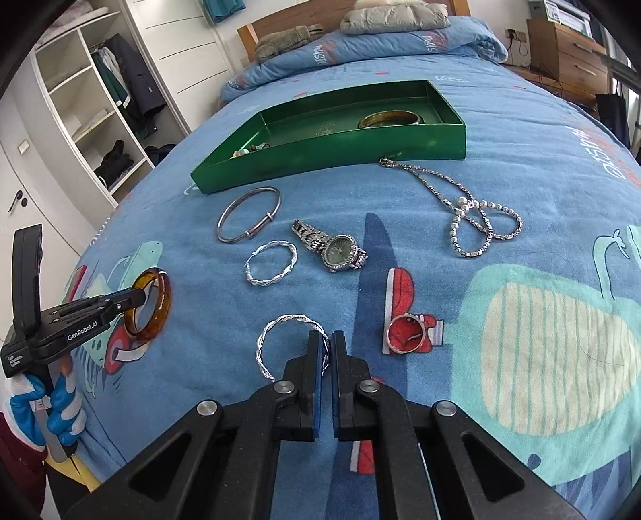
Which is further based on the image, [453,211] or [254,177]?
[254,177]

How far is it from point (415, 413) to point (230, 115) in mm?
880

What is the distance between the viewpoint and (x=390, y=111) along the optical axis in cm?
25.7

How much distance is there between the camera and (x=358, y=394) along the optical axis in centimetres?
6.9

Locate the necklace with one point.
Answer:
(473, 220)

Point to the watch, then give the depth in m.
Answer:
(338, 250), 0.154 m

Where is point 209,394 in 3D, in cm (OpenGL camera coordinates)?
(-7.0, -8.3, -12.7)

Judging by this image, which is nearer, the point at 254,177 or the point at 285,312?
the point at 285,312

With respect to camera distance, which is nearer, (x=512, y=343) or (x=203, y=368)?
(x=512, y=343)

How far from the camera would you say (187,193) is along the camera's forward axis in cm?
31.9

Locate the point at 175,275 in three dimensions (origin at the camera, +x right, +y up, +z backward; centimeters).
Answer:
(-14.1, -1.3, -21.2)

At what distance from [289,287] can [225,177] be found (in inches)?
6.99

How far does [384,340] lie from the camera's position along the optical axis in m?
0.12

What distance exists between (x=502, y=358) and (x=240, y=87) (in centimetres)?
154.4

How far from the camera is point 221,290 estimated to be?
175 millimetres

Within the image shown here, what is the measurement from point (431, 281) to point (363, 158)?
136mm

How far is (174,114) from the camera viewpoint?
1157 millimetres

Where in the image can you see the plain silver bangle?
(250,220)

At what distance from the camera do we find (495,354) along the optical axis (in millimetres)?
92

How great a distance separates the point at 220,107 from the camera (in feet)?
4.06
